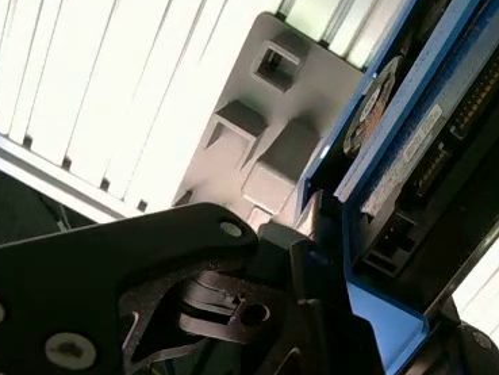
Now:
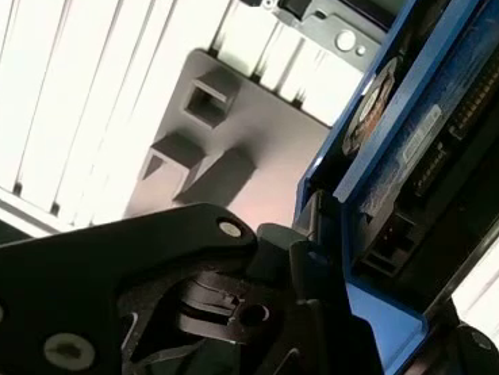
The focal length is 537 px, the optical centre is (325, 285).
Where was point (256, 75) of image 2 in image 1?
[324, 40]
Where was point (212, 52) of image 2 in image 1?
[280, 16]
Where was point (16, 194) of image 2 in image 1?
[66, 168]
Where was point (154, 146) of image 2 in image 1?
[219, 113]
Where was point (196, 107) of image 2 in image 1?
[266, 71]
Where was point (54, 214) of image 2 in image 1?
[105, 189]
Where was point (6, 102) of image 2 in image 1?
[59, 70]
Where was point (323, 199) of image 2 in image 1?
on the gripper
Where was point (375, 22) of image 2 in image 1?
out of view
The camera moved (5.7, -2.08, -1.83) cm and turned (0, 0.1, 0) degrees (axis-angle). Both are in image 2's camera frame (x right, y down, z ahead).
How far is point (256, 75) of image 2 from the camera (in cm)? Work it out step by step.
In image 1: (324, 40)
Lens distortion: small
Corrected for the turn = (324, 40) rotated by (0, -0.1, 0) degrees = (323, 40)
Shift in x = 323 - 256 = 67 px
Pixels from centre = 323 - 325 = -2 px
Depth = (focal length * move right - pixels from centre * move ahead) / shift = (537 * 5.7 - (-2) * (-1.83)) / 67 = (3060.9 - 3.66) / 67 = 3057.24 / 67 = 45.6 cm
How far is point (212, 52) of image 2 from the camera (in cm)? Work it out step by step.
In image 1: (280, 16)
Lens distortion: small
Corrected for the turn = (280, 16) rotated by (0, -0.1, 0) degrees = (279, 16)
Shift in x = 279 - 212 = 67 px
Pixels from centre = 279 - 325 = -46 px
Depth = (focal length * move right - pixels from centre * move ahead) / shift = (537 * 5.7 - (-46) * (-1.83)) / 67 = (3060.9 - 84.18) / 67 = 2976.72 / 67 = 44.4 cm
